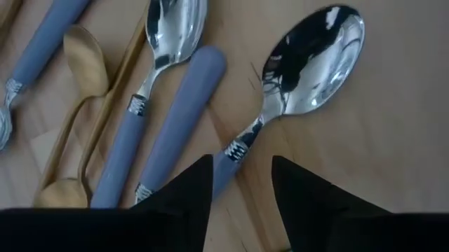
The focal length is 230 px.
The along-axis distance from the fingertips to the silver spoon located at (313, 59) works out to 9 mm.
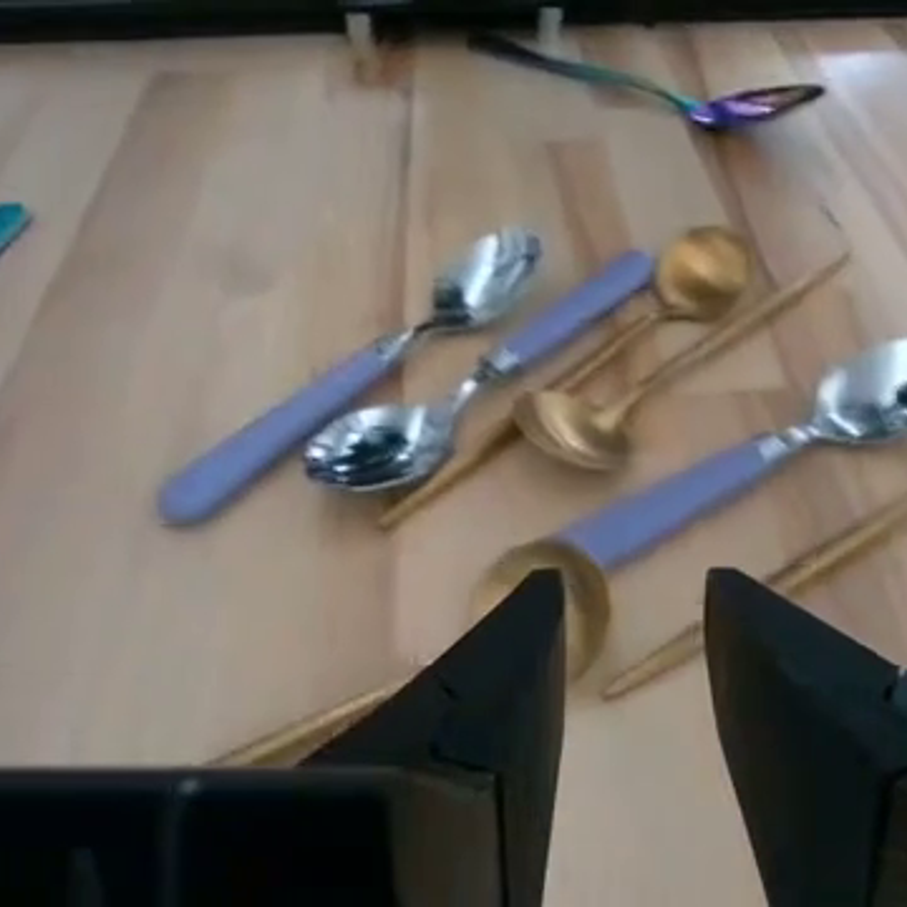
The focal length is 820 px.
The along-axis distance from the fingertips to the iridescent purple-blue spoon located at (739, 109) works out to 328 mm.
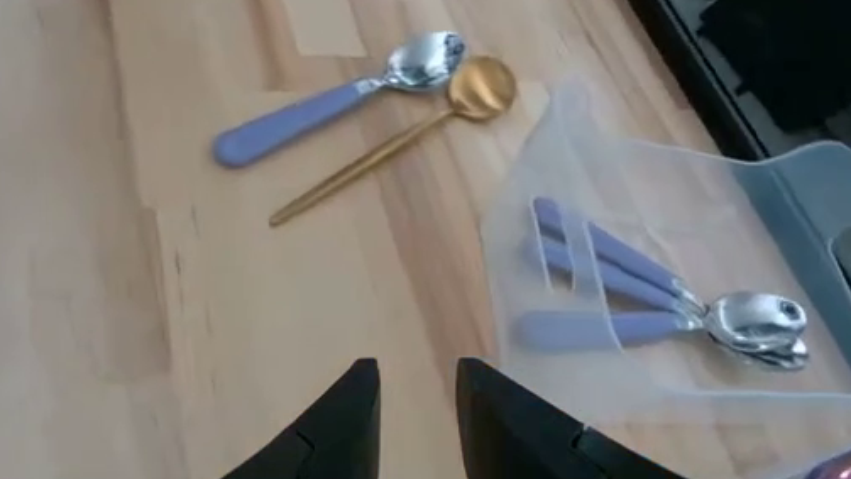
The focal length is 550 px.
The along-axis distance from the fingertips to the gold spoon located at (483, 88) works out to 238 mm.
